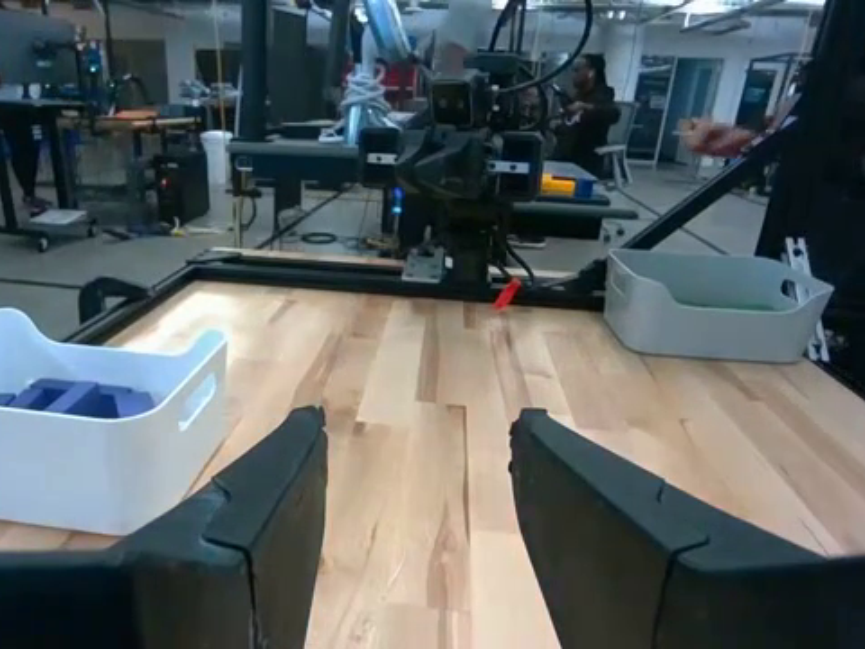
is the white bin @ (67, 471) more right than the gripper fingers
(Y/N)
N
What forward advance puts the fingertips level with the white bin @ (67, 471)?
16.9 centimeters
